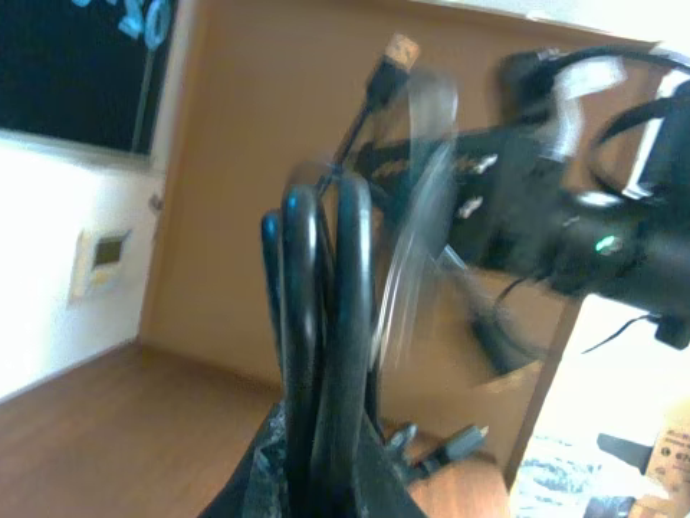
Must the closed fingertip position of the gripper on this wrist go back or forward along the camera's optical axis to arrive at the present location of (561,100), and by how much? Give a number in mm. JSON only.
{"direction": "forward", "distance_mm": 167}

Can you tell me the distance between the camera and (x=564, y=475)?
208.1cm

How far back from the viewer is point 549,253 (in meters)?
0.26

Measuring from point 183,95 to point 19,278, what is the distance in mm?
500

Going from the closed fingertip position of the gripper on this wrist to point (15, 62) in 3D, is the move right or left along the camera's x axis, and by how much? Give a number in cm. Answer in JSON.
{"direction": "left", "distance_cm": 45.4}

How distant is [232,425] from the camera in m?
0.79

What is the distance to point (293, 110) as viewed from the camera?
36.18 inches

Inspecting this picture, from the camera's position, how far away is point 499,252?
236 mm

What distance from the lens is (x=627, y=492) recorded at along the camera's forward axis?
6.789 feet

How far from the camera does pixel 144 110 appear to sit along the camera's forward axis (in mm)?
934

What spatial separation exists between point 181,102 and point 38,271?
1.511ft

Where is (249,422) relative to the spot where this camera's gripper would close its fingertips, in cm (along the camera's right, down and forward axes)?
(-16.4, 25.3, 71.8)

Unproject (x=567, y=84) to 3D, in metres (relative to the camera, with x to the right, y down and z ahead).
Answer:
(0.124, -0.098, 0.264)

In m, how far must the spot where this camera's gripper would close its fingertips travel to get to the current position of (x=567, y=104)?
0.24

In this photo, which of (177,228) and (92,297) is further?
(177,228)

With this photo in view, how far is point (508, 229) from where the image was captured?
23.1 cm

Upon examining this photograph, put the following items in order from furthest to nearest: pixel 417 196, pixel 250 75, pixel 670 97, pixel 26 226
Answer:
1. pixel 250 75
2. pixel 26 226
3. pixel 670 97
4. pixel 417 196

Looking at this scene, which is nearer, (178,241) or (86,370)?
(86,370)

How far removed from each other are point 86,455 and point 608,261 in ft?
2.19

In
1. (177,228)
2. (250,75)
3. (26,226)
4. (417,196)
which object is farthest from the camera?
(177,228)

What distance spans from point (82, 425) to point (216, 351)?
0.35 metres

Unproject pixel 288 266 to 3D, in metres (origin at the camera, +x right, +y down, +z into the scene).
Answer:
(-0.009, 0.001, 0.075)

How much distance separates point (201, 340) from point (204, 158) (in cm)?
39.3

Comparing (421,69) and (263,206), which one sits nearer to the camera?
(421,69)

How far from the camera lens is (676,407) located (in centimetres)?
226.7

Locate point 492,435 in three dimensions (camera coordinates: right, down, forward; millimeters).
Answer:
(286, 343, 916)

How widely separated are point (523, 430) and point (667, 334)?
2.277 feet
